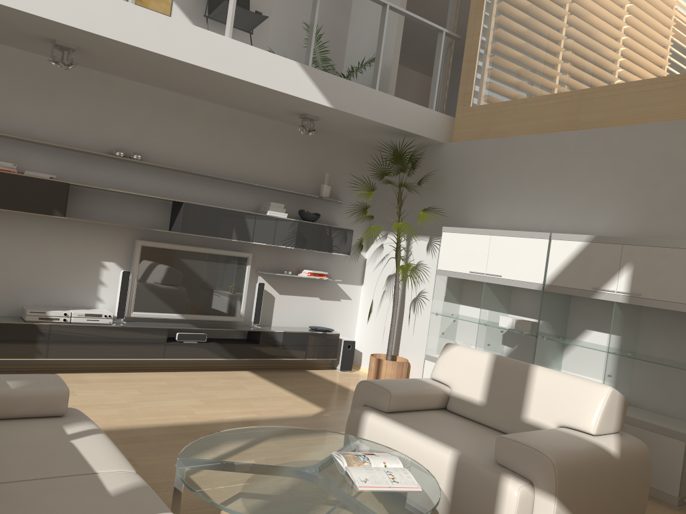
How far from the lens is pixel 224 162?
6.12 metres

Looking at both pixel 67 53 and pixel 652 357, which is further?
pixel 67 53

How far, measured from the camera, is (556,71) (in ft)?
18.1

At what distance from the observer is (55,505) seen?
194 centimetres

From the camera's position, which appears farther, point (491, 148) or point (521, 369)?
point (491, 148)

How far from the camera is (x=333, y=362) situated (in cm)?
704

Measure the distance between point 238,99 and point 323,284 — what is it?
7.79 ft

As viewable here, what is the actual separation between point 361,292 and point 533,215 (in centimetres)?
255

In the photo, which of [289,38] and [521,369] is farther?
[289,38]

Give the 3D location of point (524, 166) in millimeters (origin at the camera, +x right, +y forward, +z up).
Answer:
(1701, 5575, 852)

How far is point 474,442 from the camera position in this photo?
3.28 m

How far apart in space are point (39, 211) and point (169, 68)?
159 cm

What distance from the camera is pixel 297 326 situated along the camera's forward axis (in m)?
6.81

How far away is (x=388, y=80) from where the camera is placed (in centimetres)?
740

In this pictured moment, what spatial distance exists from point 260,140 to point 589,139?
3.25 metres

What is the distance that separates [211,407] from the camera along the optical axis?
478cm

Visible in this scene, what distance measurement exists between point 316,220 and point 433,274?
4.67 ft

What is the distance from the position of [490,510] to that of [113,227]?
4.19 meters

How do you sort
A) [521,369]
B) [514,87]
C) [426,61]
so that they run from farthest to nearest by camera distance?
[426,61]
[514,87]
[521,369]

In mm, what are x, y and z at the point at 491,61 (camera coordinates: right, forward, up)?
(1540, 6165, 2033)

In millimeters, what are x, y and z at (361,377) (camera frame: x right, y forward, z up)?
(210, 6758, -1368)

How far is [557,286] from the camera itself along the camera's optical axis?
16.1ft

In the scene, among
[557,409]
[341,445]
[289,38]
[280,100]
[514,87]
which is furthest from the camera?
[289,38]
